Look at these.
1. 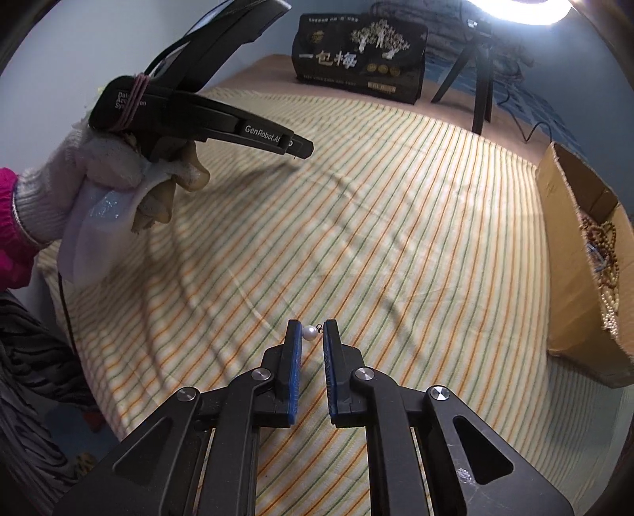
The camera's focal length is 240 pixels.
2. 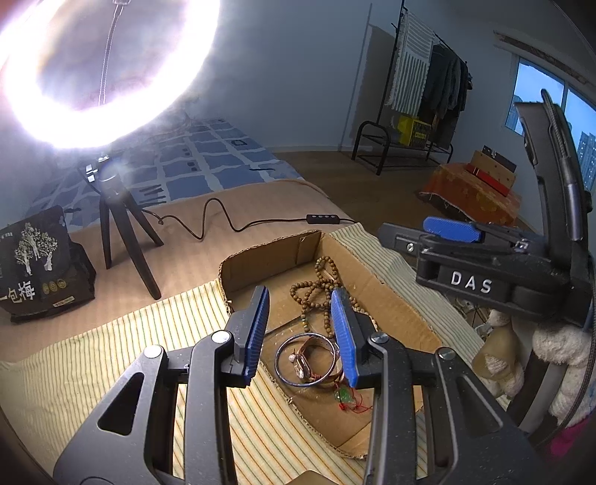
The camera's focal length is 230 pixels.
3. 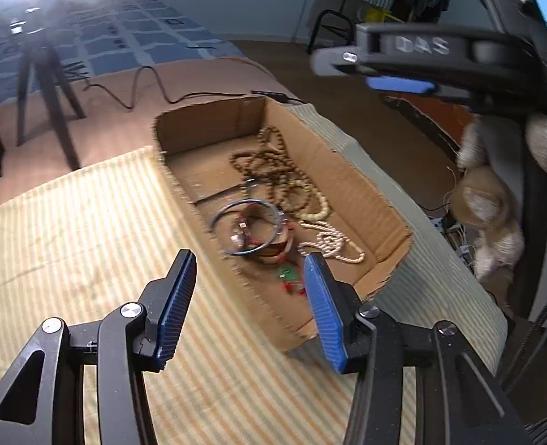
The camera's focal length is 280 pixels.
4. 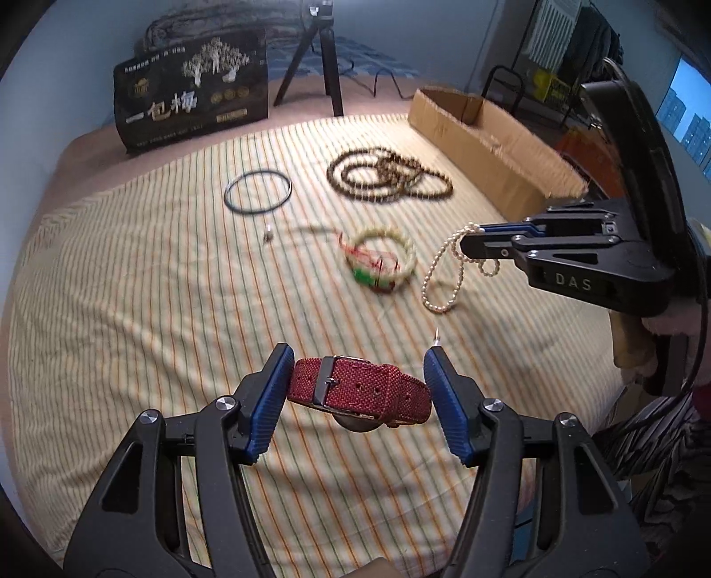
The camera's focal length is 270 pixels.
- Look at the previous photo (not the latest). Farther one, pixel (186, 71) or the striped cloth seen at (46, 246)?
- pixel (186, 71)
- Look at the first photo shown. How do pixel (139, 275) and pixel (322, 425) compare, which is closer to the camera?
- pixel (322, 425)
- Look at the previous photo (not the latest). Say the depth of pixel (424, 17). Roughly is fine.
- approximately 156 centimeters
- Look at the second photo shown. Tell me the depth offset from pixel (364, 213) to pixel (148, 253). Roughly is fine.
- approximately -86 centimeters
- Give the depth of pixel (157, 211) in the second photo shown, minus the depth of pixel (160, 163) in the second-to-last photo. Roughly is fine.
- 20 centimeters
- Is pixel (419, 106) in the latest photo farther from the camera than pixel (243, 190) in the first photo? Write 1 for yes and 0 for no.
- 1
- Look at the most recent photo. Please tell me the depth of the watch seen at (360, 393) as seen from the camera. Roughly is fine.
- approximately 9 centimeters
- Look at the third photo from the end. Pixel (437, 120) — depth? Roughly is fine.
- approximately 182 centimeters
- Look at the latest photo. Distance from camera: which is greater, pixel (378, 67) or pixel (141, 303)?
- pixel (378, 67)
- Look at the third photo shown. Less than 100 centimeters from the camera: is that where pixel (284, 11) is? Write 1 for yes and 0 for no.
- 0
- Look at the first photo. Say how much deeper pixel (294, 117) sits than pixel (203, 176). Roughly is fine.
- approximately 13 centimeters
